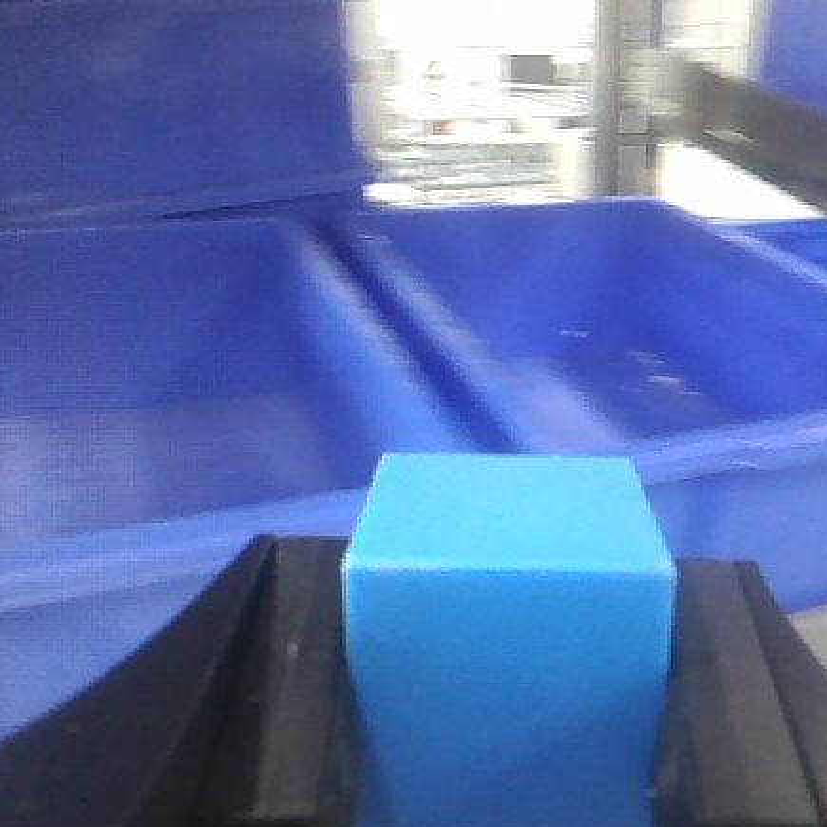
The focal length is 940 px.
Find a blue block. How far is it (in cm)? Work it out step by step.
Location: (512, 578)
Edge pixels: (349, 646), (669, 650)
Size in pixels = √((669 − 349)² + (650 − 646)²) = 320 px
Actual size ≈ 3.4 cm
Distance from the camera = focal length × actual size / size in pixels = 940 × 3.4 / 320 = 10.0 cm
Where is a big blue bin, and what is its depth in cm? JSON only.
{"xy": [812, 436], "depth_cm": 54.2}
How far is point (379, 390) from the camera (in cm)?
60.9
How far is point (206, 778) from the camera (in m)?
0.080
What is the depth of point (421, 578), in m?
0.096
